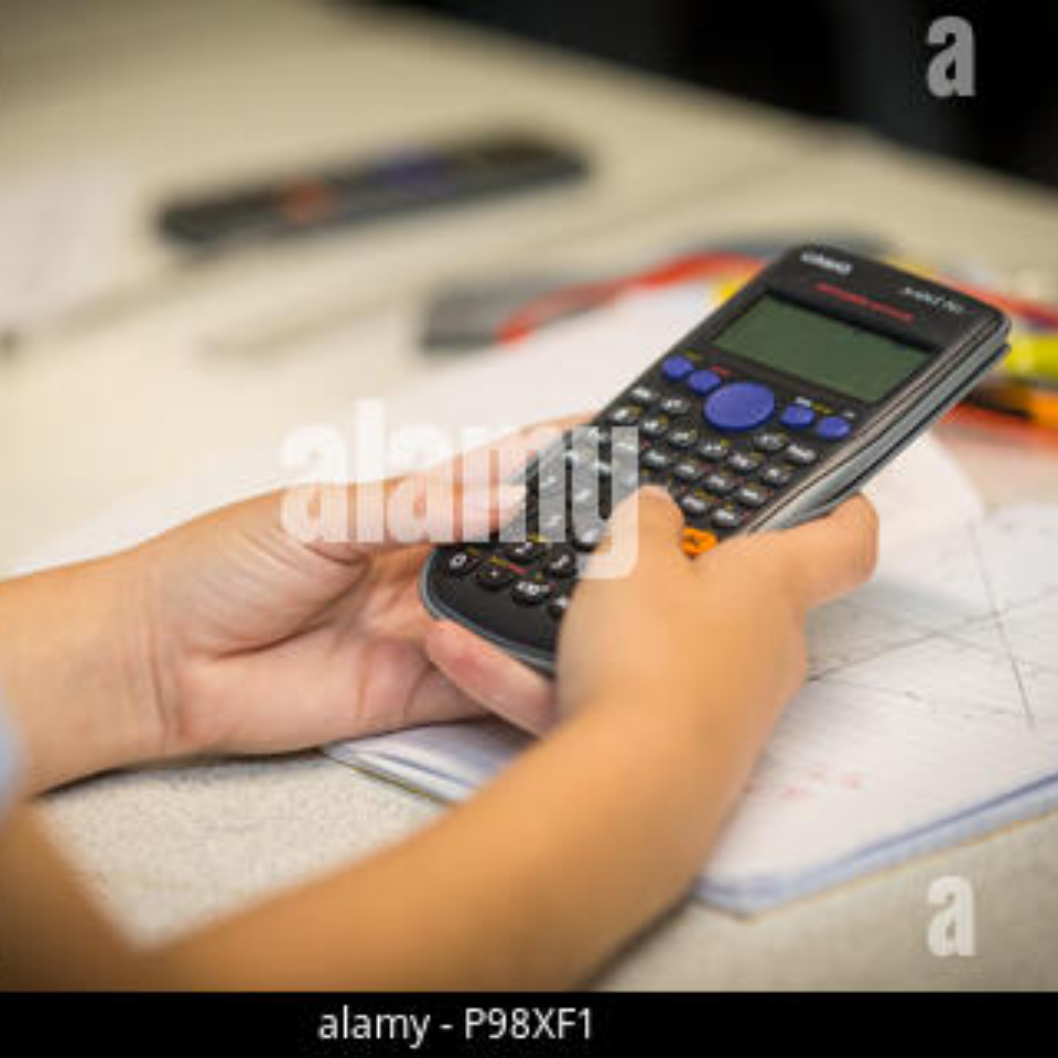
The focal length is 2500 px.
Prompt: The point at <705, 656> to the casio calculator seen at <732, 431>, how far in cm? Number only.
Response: 10.9

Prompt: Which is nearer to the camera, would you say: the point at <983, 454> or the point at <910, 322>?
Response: point at <910, 322>

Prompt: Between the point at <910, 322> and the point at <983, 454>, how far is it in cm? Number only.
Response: 13.6

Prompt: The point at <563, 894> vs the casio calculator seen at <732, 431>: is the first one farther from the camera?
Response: no

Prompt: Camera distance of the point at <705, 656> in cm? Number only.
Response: 58.8

